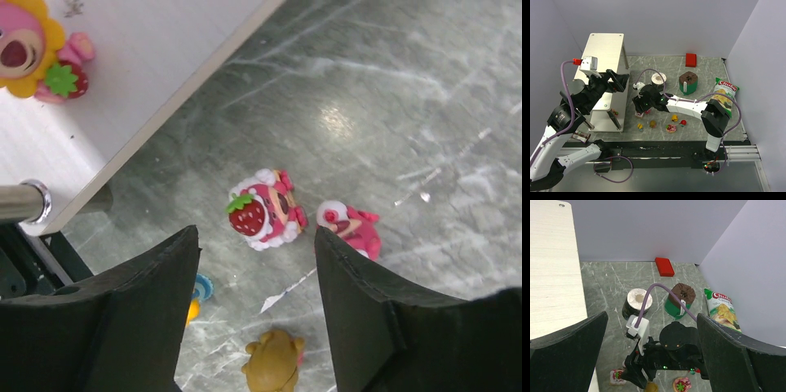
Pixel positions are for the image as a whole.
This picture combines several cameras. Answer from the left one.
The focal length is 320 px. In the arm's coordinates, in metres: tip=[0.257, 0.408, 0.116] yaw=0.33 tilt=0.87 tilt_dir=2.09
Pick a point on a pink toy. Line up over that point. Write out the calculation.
Pink toy: at (347, 225)
Spot straight below the gripper: (276, 222)
Gap right in the picture ≈ 0.043 m
Gap up in the picture ≈ -0.002 m
Picture right, in the arm's axes = (cos(yaw), sin(yaw)) = (cos(0.33), sin(0.33)) = (0.946, 0.324)
Picture up, in the arm's axes = (-sin(yaw), cos(yaw)) = (-0.324, 0.946)
Move = gap right · picture right + gap up · picture up = 0.043 · (0.946, 0.324) + (-0.002) · (-0.324, 0.946) = (0.041, 0.012) m
Goal = tip + move = (0.257, 0.408) + (0.041, 0.012) = (0.298, 0.420) m
Distance to move = √(0.041² + 0.012²) = 0.043 m
Already lined up (within 0.02 m)? 0.043 ≥ 0.02, so no
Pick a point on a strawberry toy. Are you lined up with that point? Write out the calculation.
Strawberry toy: at (262, 210)
Spot straight below the gripper: (276, 222)
Gap right in the picture ≈ -0.006 m
Gap up in the picture ≈ 0.007 m
Picture right, in the arm's axes = (cos(yaw), sin(yaw)) = (cos(0.33), sin(0.33)) = (0.946, 0.324)
Picture up, in the arm's axes = (-sin(yaw), cos(yaw)) = (-0.324, 0.946)
Move = gap right · picture right + gap up · picture up = -0.006 · (0.946, 0.324) + 0.007 · (-0.324, 0.946) = (-0.008, 0.005) m
Goal = tip + move = (0.257, 0.408) + (-0.008, 0.005) = (0.249, 0.413) m
Distance to move = √((-0.008)² + 0.005²) = 0.009 m
Lined up (within 0.02 m)? 0.009 < 0.02, so yes
